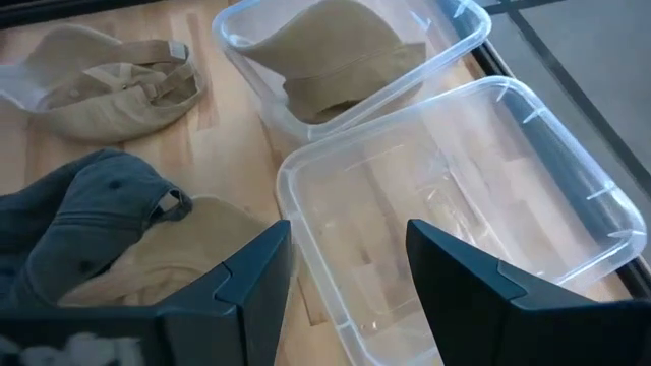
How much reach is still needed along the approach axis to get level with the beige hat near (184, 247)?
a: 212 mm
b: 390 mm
a
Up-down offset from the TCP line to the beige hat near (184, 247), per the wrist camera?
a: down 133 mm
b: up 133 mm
a
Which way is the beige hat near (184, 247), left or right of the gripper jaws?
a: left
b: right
a
